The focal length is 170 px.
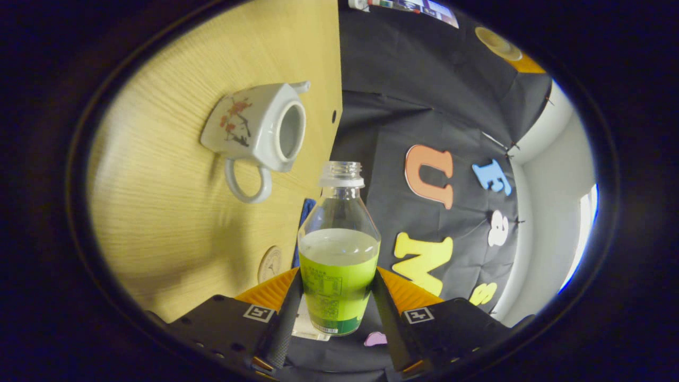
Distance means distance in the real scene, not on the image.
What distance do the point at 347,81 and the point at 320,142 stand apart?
1.910ft

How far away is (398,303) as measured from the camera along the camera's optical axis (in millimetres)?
77

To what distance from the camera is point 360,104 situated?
0.819 meters

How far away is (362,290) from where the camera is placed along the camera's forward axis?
0.107 metres

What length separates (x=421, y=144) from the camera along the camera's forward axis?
2.620 feet

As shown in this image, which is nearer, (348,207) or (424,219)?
(348,207)

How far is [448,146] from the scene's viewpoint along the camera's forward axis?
82.2 cm

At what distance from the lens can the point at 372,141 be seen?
0.773 meters

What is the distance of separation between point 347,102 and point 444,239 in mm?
948

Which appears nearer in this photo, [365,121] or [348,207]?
[348,207]

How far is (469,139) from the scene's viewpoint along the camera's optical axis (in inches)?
34.49

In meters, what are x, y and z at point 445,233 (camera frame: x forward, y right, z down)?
(0.685, 0.503, 0.207)

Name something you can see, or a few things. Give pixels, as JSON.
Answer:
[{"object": "coaster", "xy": [270, 263]}, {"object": "teapot", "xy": [260, 130]}]

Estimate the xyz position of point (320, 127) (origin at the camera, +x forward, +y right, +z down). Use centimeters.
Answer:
(47.6, -6.3, -23.2)

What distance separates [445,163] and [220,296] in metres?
1.005

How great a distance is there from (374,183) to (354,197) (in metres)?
0.619

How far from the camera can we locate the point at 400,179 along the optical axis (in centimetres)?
73.3
